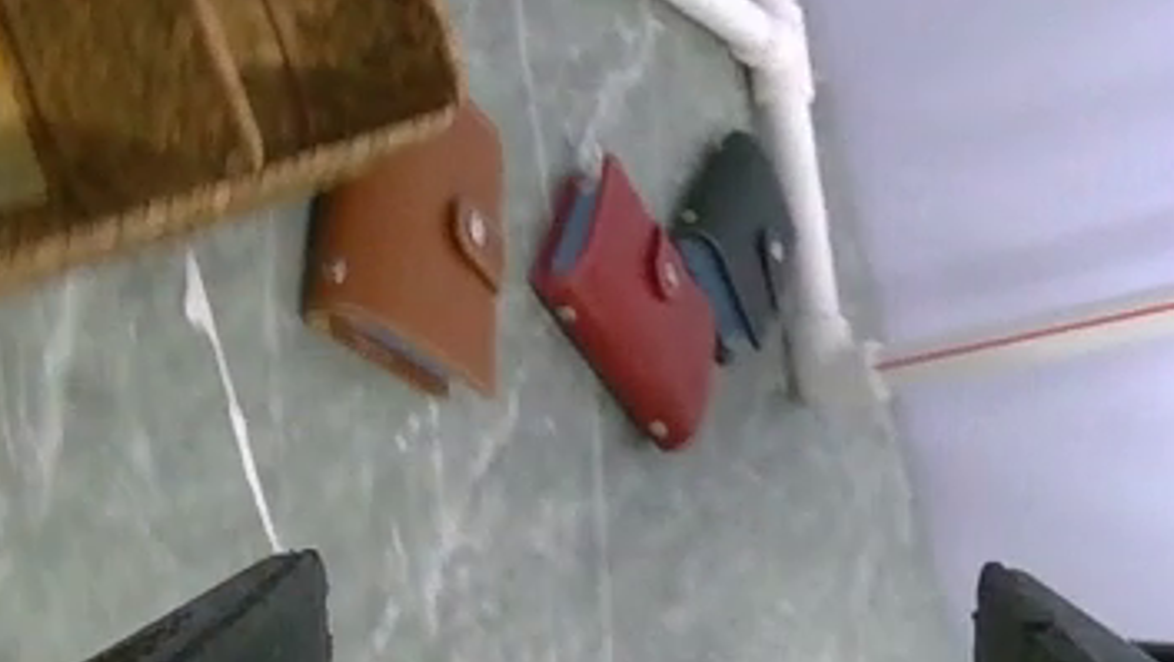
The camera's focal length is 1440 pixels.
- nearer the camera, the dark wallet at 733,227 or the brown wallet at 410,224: brown wallet
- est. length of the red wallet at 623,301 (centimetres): 11
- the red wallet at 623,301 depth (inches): 23
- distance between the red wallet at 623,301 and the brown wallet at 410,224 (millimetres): 133
